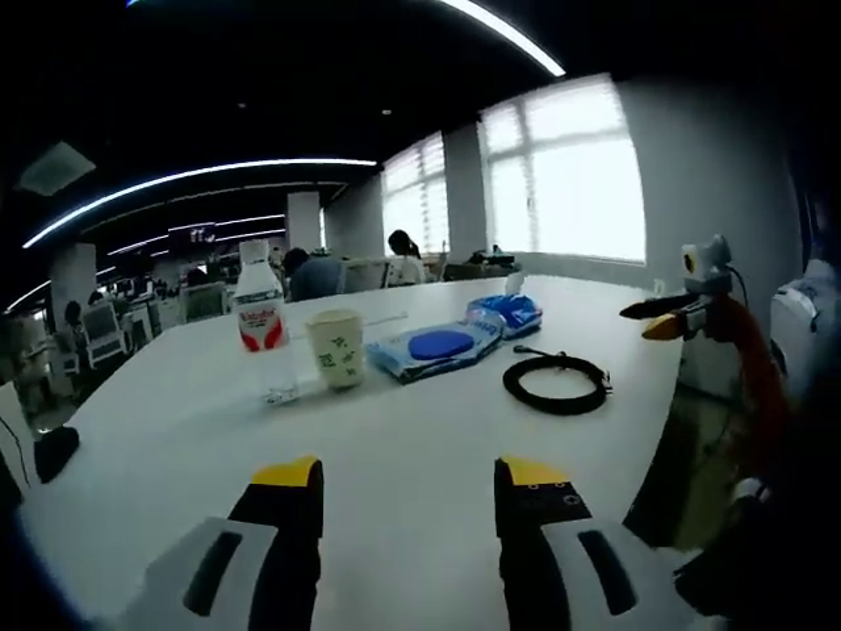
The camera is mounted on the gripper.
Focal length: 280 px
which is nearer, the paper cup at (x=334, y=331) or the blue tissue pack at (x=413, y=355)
the paper cup
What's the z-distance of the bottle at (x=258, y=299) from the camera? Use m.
0.241 meters
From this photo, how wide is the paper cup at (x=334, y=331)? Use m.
0.055 meters
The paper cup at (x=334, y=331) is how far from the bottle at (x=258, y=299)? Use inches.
3.5 inches
